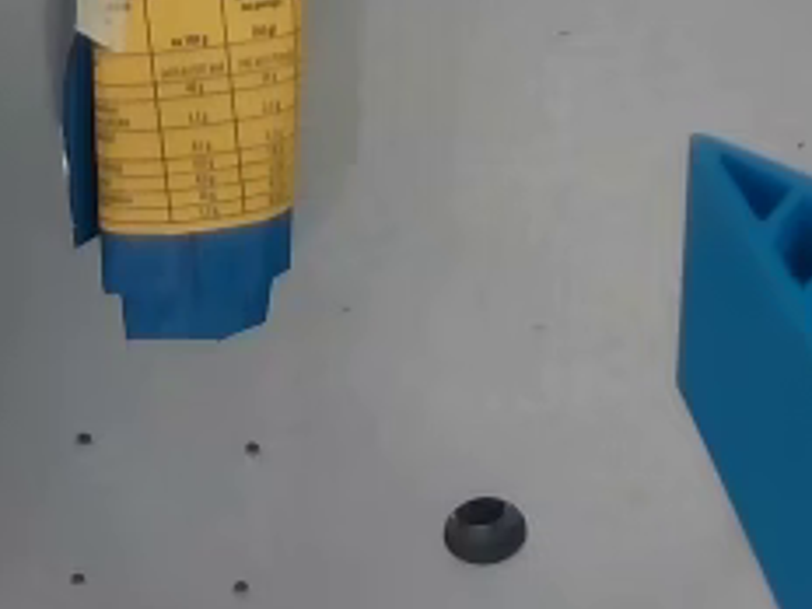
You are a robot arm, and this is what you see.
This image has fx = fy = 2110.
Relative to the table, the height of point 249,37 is 0.027 meters.
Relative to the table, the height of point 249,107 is 0.028 meters.
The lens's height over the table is 0.385 meters.
